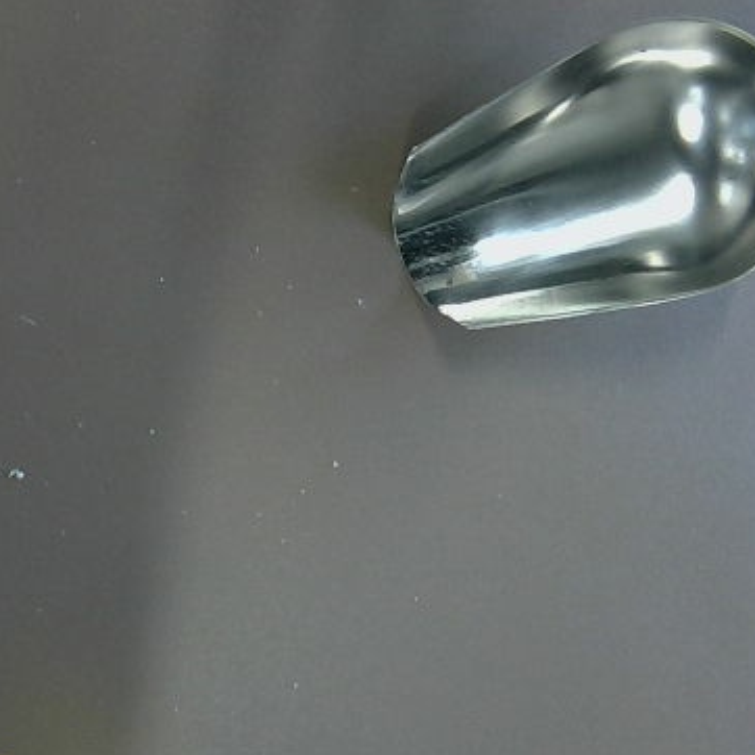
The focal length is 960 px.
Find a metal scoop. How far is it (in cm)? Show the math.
Pixel: (612, 205)
Opposite edges: (701, 22), (750, 268)
Apparent span = √((750 − 701)² + (268 − 22)²) = 251 px
Real span ≈ 8.9 cm
Distance from the camera = focal length × real span ÷ apparent span = 960 × 8.9 ÷ 251 = 34.0 cm
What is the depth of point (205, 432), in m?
0.367
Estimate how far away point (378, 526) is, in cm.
37.3
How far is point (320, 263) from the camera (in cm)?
36.9
